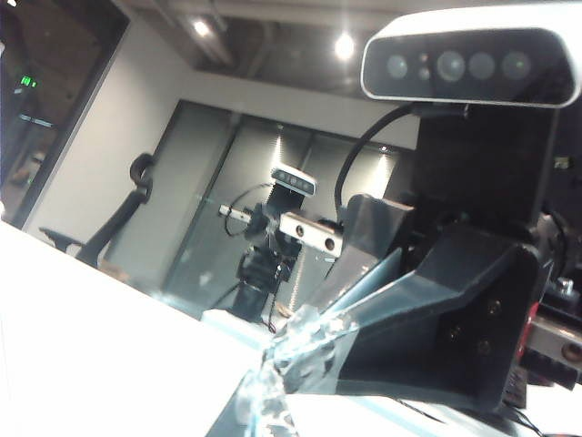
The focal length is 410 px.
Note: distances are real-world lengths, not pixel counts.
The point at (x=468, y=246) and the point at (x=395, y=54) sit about 6.6 cm from each other.
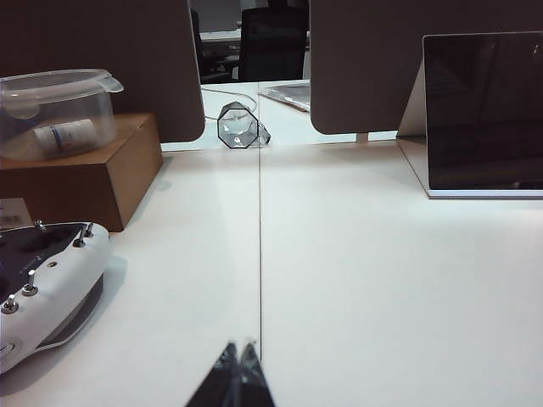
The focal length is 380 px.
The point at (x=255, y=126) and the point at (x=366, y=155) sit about 21.7 cm from each other.
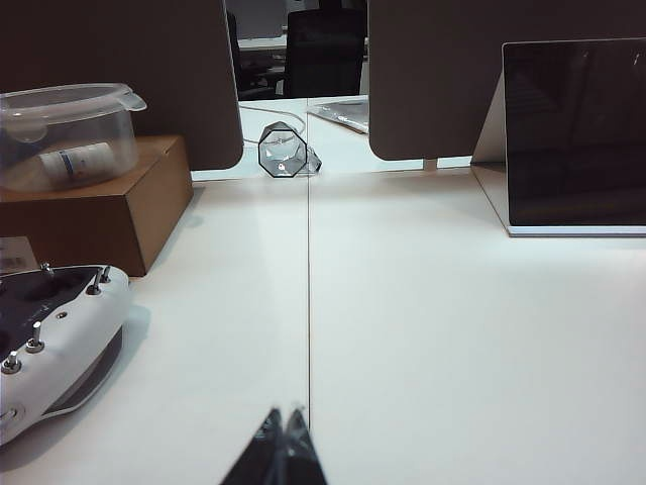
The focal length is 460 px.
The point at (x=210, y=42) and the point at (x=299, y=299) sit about 40.8 cm from each other.
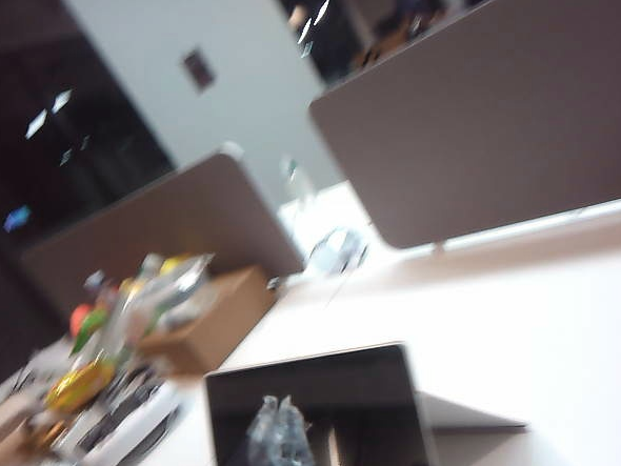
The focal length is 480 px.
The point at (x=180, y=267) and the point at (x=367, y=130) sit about 48.4 cm from each other.
